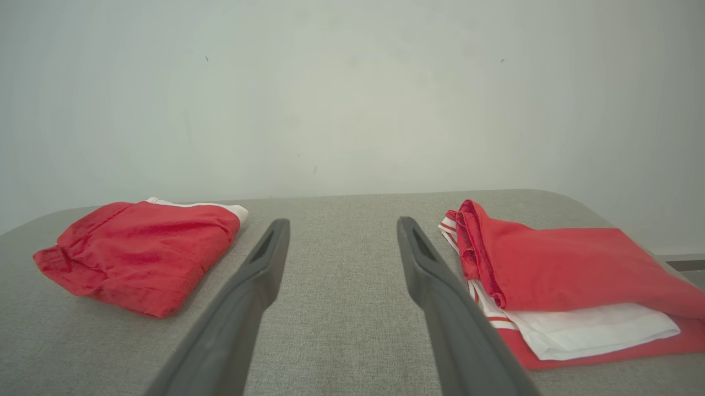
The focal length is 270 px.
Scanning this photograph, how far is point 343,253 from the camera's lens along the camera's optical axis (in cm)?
32.3

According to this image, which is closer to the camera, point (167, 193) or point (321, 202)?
point (321, 202)

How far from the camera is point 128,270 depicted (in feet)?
0.82

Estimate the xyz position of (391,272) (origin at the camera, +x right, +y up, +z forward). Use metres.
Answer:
(0.042, -0.058, 0.290)

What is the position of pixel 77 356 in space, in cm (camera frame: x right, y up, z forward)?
(-24.4, -12.3, 22.5)

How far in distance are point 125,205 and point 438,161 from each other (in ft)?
1.83

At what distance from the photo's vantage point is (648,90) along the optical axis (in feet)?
1.64

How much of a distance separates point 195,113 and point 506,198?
0.65 metres

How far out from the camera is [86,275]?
25.6cm

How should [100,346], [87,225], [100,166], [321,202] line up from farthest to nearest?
1. [100,166]
2. [321,202]
3. [87,225]
4. [100,346]

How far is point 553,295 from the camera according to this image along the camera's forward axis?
0.22 metres

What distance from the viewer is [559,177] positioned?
1.957 feet

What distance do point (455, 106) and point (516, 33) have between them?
0.511 ft

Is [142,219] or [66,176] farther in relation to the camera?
[66,176]

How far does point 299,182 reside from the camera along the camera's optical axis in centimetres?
64.3

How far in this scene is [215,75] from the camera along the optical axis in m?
0.54

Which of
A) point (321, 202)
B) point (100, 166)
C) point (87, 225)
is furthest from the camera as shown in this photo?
point (100, 166)

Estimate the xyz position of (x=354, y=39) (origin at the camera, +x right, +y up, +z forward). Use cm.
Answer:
(0.3, 33.5, 49.7)

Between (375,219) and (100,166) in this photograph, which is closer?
(375,219)

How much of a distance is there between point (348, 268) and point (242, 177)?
0.46 meters

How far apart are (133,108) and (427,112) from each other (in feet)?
2.09

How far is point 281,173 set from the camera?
0.64 m

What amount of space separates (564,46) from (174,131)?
0.81m
